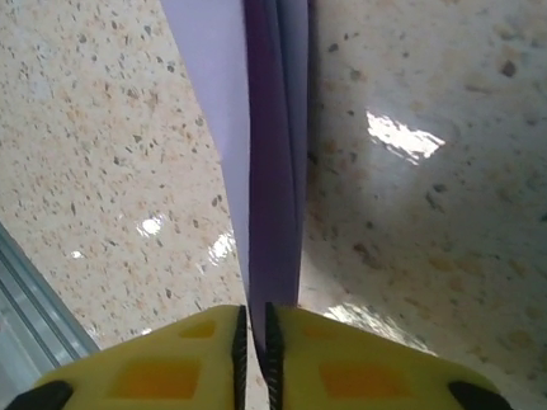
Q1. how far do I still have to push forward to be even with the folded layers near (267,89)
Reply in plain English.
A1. Along the tool axis, the folded layers near (267,89) sits beyond the tool tip by 2.0 cm.

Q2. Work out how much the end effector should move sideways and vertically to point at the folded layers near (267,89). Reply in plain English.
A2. Depth aside, aligning with the folded layers near (267,89) needs a move of 0.2 cm right and 4.0 cm up.

